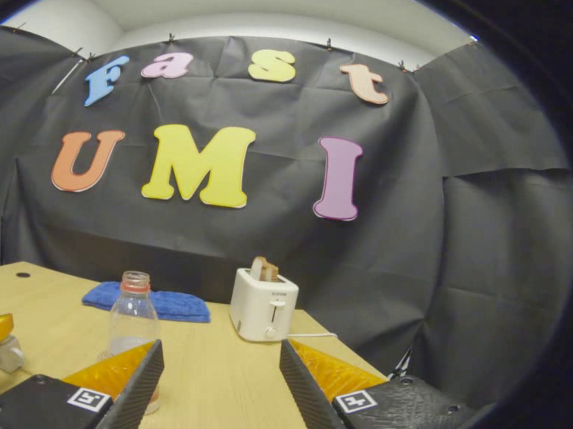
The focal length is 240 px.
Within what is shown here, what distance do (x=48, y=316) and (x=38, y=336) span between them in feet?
0.335

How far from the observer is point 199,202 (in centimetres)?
71.7

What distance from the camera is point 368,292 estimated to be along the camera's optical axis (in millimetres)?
719

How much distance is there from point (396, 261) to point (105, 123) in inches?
50.99

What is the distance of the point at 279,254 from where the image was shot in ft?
2.391

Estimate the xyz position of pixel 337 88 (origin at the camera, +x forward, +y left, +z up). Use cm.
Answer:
(84.4, -24.9, 59.4)

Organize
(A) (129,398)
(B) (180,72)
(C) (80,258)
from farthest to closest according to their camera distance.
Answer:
(B) (180,72) → (C) (80,258) → (A) (129,398)

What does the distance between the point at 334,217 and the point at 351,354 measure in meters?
0.449

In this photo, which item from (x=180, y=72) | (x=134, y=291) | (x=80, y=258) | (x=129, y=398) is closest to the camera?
(x=129, y=398)

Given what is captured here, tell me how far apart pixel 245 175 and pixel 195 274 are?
398mm

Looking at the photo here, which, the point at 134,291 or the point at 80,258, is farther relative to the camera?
the point at 80,258

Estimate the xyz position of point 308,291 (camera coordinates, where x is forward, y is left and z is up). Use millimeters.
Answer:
(746, -83, -283)

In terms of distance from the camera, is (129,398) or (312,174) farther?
(312,174)

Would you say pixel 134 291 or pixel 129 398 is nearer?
pixel 129 398

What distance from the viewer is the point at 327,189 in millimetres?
742

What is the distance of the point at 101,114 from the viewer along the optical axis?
2.434 feet

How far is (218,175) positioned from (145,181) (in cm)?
26.8

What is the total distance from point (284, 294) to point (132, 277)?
36.7 centimetres

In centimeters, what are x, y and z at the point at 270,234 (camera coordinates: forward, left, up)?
(72.6, 4.9, -7.1)

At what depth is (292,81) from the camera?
0.849m

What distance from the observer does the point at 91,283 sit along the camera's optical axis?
562 mm

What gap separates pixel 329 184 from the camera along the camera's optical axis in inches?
29.30

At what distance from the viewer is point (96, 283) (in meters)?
0.581
